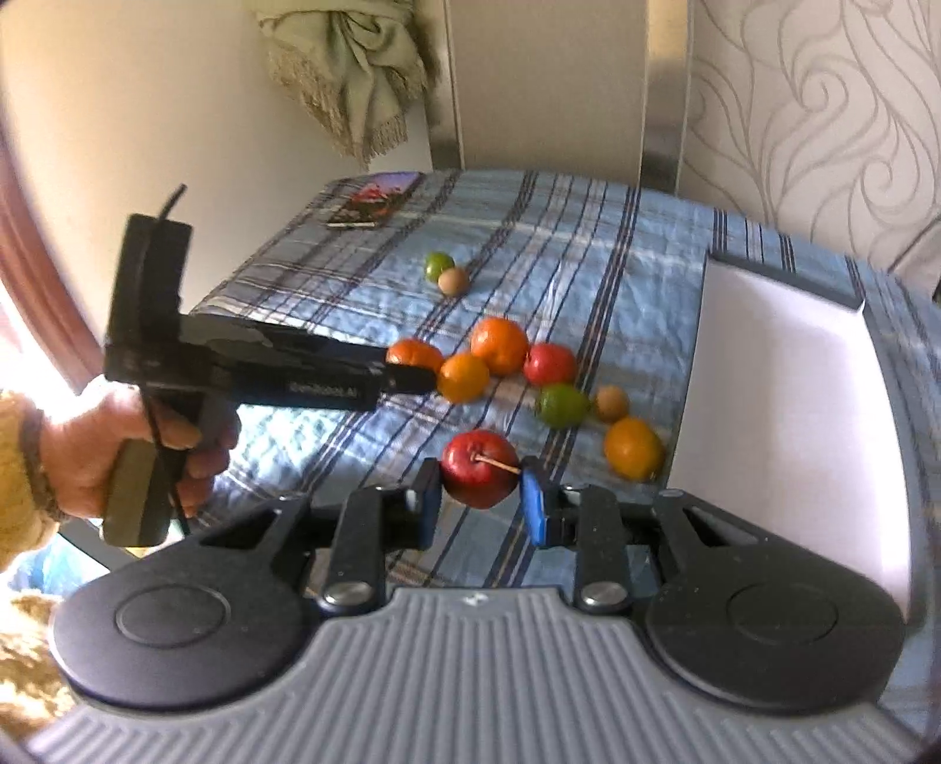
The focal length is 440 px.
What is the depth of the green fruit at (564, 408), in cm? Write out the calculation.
True size: about 3.1 cm
Endpoints: (540, 390), (581, 421)
Apparent size = sqrt((581 - 540)^2 + (421 - 390)^2) = 51 px
Depth = focal length * true size / apparent size = 440 * 3.1 / 51 = 26.7 cm
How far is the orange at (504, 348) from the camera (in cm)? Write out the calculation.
True size: about 4.3 cm
Endpoints: (479, 322), (522, 367)
Apparent size = sqrt((522 - 479)^2 + (367 - 322)^2) = 62 px
Depth = focal length * true size / apparent size = 440 * 4.3 / 62 = 30.5 cm
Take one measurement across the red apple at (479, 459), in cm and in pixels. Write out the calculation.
True size: about 2.4 cm
Endpoints: (479, 429), (479, 508)
Apparent size = 508 - 429 = 79 px
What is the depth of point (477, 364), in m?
0.278
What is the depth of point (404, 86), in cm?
55.8
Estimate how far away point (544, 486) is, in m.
0.101
